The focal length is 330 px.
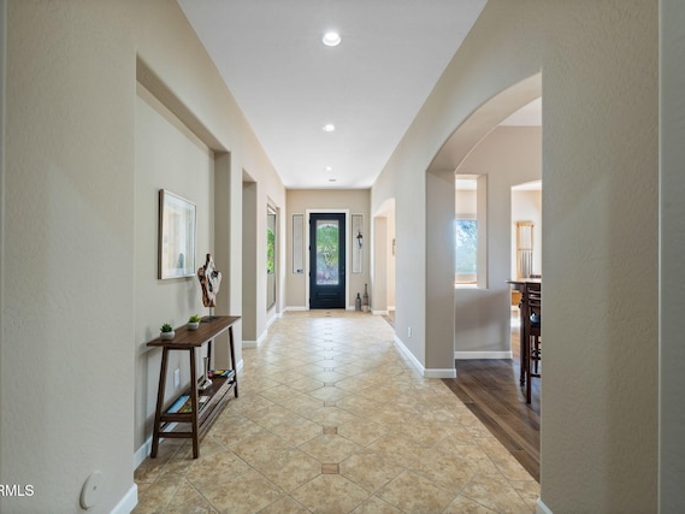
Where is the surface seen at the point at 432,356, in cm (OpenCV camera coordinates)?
(99, 110, 371)

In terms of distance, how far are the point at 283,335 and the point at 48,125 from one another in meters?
4.84

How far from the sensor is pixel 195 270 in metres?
2.93

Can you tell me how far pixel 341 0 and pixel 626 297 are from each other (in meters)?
2.28

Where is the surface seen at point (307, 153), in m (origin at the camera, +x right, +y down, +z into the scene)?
(-0.58, -1.69, 5.45)

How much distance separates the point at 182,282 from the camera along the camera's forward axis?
2.70 meters

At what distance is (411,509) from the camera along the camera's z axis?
1712 mm

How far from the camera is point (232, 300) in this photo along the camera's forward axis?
3.52 metres

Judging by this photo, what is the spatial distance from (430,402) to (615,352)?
6.76ft

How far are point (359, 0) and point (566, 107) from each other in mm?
1508

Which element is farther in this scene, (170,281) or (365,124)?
(365,124)

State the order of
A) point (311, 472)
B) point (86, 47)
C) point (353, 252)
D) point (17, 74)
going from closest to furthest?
point (17, 74) < point (86, 47) < point (311, 472) < point (353, 252)

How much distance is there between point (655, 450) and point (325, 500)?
1.44 meters

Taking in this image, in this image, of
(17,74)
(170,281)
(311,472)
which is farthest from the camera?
(170,281)

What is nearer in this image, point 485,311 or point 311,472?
point 311,472

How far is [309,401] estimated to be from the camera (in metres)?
3.03

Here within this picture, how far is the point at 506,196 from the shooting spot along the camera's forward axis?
4426 mm

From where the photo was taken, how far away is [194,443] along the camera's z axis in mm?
2115

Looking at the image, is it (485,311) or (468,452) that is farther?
(485,311)

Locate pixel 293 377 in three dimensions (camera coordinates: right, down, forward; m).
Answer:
(-0.55, 1.32, 3.65)

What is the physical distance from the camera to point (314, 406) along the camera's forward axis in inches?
115

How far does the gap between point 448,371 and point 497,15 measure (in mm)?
3191

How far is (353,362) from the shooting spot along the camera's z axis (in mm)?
4206
